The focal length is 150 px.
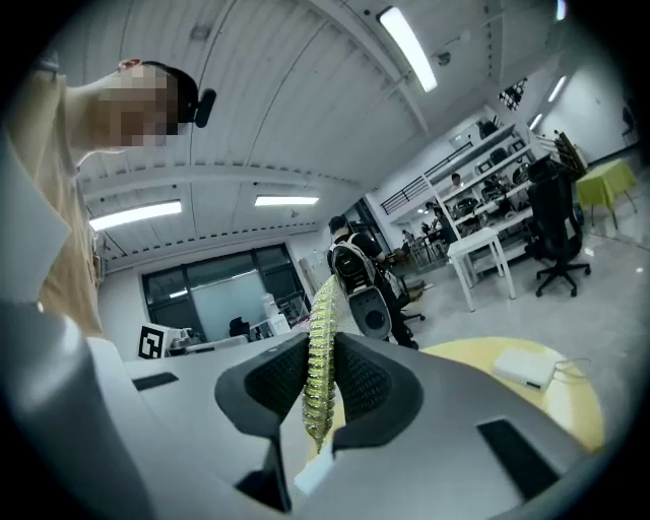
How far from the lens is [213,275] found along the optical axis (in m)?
3.201

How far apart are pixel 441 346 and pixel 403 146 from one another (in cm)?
365.8

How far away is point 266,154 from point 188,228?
2001 millimetres

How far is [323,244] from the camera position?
490.9cm

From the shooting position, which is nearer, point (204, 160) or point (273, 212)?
point (204, 160)

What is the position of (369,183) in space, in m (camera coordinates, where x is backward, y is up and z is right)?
(-3.410, 1.787, 1.058)

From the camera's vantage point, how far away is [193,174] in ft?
4.381

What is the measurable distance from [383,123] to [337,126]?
0.835 metres

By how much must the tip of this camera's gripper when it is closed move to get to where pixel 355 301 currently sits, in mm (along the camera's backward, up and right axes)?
(-1237, -335, 286)

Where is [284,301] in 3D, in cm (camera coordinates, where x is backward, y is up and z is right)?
(-392.0, -113.9, -105.4)

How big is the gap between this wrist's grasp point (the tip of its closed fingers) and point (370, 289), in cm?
126.5

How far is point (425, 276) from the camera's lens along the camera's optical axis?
3064 mm

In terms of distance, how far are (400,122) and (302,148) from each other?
5.775 feet

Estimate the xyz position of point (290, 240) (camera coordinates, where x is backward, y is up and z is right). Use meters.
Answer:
(-4.328, 0.508, -0.968)

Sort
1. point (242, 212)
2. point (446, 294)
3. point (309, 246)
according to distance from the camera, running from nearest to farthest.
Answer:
point (446, 294) → point (242, 212) → point (309, 246)

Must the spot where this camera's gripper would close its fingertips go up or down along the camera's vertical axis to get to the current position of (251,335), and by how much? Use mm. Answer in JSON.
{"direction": "down", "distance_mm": 1747}

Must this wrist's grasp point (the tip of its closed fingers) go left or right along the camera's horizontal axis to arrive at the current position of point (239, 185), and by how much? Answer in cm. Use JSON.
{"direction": "left", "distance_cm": 132.2}

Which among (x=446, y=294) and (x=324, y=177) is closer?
(x=446, y=294)

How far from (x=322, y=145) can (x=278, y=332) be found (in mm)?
3425

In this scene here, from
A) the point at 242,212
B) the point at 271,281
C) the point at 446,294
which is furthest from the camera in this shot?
the point at 271,281

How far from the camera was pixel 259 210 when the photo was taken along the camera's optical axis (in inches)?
116.75

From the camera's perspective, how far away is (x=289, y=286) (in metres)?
4.154

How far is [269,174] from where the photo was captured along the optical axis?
2011 mm

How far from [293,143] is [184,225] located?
7.674 ft

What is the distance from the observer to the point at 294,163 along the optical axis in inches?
84.75

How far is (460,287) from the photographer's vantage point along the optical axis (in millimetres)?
2062

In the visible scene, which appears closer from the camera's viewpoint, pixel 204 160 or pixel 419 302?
pixel 204 160
